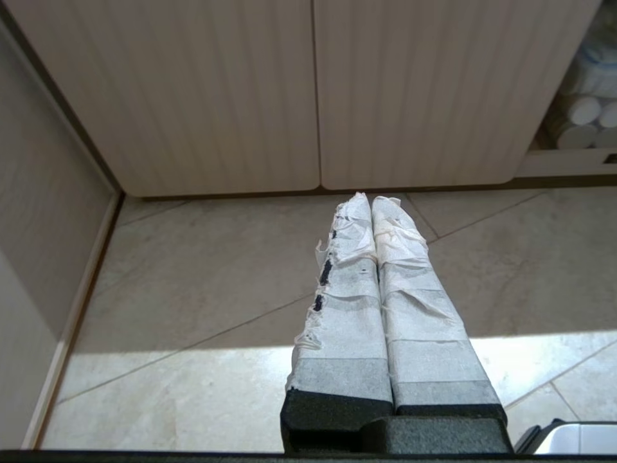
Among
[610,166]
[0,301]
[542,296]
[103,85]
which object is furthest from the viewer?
[610,166]

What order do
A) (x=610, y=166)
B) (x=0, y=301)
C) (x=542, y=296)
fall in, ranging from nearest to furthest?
(x=0, y=301) < (x=542, y=296) < (x=610, y=166)

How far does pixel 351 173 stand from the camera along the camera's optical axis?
857 millimetres

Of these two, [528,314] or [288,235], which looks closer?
[528,314]

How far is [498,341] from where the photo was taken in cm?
73.3

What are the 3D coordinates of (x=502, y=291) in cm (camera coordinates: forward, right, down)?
(79.1, 38.0, 11.7)

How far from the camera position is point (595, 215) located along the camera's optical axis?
88.2cm

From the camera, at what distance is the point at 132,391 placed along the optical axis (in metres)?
0.727

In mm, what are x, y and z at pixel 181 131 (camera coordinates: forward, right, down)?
(773, -227, -180)

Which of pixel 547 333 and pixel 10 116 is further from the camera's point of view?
pixel 547 333

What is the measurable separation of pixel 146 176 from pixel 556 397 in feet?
2.842

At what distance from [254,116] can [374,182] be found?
11.37 inches

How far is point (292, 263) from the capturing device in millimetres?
858

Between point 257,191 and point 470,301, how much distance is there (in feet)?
1.610

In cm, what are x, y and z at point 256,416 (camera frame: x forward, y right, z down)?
(69.0, -8.5, 30.4)

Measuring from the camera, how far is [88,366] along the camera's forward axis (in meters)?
0.759

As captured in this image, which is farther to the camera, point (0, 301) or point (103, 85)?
point (103, 85)

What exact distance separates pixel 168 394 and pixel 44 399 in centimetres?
19.9

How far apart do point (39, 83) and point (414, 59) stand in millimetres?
617

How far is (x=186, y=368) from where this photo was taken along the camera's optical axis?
74.4 centimetres

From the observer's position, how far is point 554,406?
2.173 ft

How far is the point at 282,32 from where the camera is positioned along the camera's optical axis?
0.614 metres

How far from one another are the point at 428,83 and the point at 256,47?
281mm
